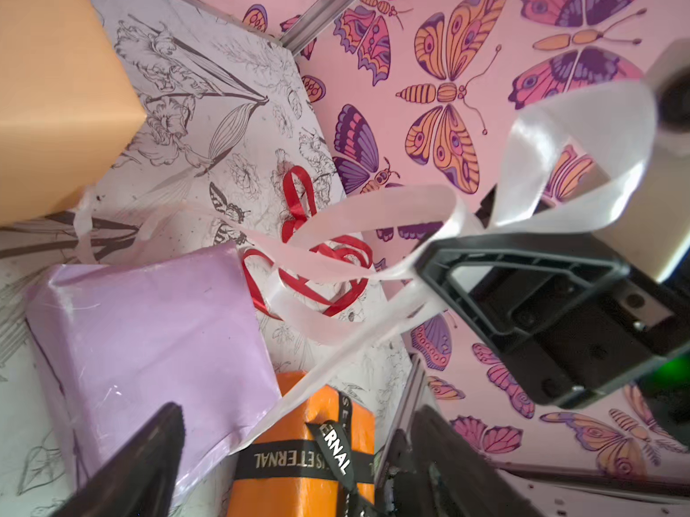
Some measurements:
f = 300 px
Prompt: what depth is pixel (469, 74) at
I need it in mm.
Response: Roughly 559 mm from the viewpoint.

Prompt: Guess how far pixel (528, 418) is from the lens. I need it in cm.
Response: Approximately 69 cm.

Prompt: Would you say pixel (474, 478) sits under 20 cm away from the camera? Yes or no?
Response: yes

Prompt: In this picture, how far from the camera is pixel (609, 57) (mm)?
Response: I'd estimate 493 mm.

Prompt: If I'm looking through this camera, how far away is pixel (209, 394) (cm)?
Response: It's 19 cm away.

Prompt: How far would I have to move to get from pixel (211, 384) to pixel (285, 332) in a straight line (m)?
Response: The distance is about 0.19 m.

